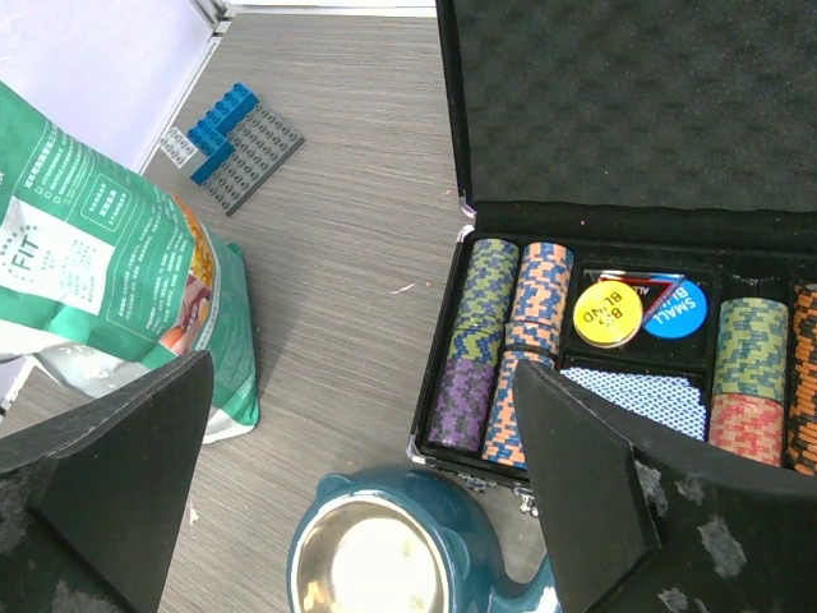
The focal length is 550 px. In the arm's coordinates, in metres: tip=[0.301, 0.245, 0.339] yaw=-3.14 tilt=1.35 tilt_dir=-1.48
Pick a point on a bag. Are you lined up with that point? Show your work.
Bag: pixel (32, 256)
Going straight down, the gripper lands at: (527, 502)
Gap right in the image ≈ -0.231 m
Gap up in the image ≈ 0.117 m
Image right, in the arm's axes = (cos(yaw), sin(yaw)) = (cos(-3.14), sin(-3.14)) = (-1.000, -0.002)
Image up, in the arm's axes = (-sin(yaw), cos(yaw)) = (0.002, -1.000)
Move = gap right × image right + gap up × image up = -0.231 × (-1.000, -0.002) + 0.117 × (0.002, -1.000) = (0.231, -0.117) m
Target = tip + move = (0.301, 0.245) + (0.231, -0.117) = (0.532, 0.128) m
Length of the move = √(0.231² + (-0.117)²) = 0.259 m
Lined up (within 0.02 m)? 0.259 ≥ 0.02, so no
